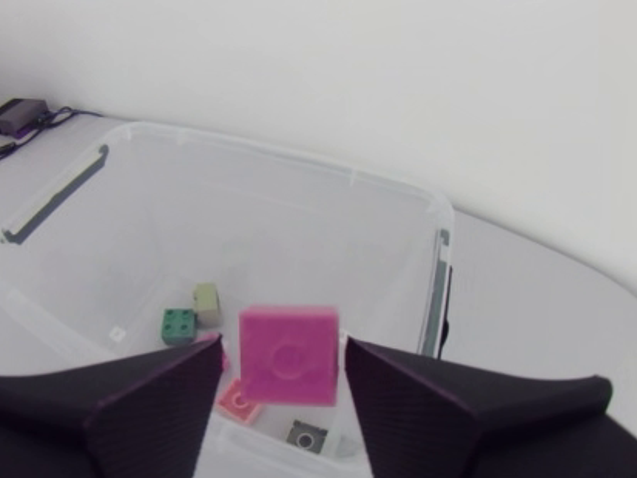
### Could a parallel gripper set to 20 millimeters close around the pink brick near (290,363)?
no

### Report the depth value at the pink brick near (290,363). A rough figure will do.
Around 5 inches.

